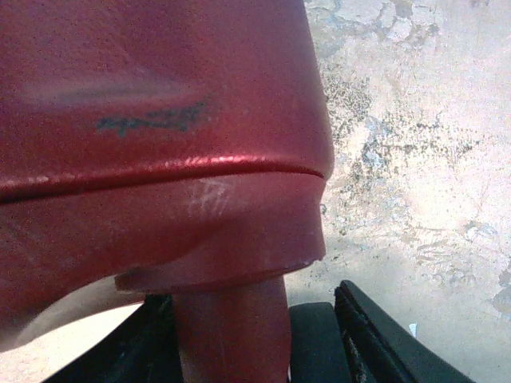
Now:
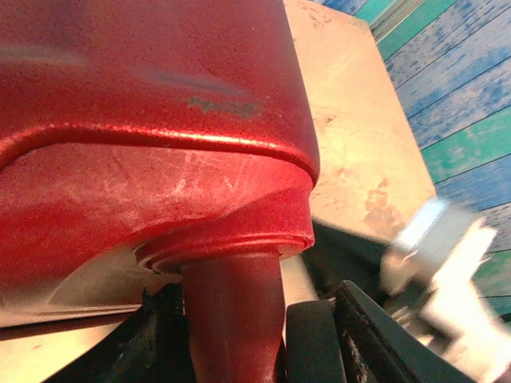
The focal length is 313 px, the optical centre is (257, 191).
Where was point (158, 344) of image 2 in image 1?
on the gripper
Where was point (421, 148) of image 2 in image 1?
out of view
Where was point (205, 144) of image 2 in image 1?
moved
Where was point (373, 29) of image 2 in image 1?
out of view
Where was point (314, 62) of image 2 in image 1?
[461, 61]
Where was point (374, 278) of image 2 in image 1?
out of view
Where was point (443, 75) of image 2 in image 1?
out of view
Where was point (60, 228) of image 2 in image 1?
out of view
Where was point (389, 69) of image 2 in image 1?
out of view
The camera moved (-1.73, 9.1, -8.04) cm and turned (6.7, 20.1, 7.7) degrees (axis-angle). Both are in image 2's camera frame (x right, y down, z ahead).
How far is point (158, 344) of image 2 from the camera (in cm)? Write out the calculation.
In image 1: it moves with the camera, so can't triangulate
Depth ≈ 6.0 cm
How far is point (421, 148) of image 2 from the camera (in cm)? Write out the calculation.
In image 1: out of view, so can't triangulate
Depth ≈ 69.4 cm
